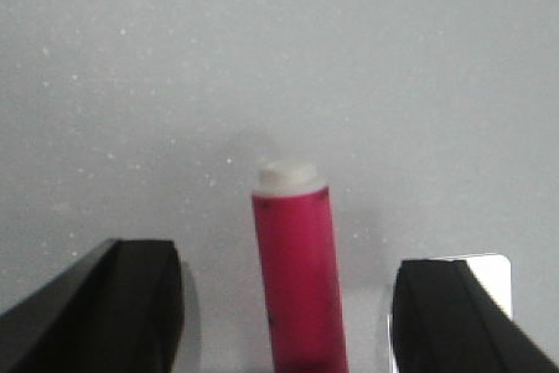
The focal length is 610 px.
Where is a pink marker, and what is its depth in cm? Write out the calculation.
Location: (290, 197)
Edges: (271, 328), (341, 319)
Size in the image = sqrt((341 - 271)^2 + (328 - 319)^2) = 71 px
Physical size ≈ 1.4 cm
Depth = focal length * physical size / size in the image = 610 * 1.4 / 71 = 12.0 cm
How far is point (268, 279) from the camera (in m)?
0.115
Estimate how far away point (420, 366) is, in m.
0.092
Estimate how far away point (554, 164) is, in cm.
13.6
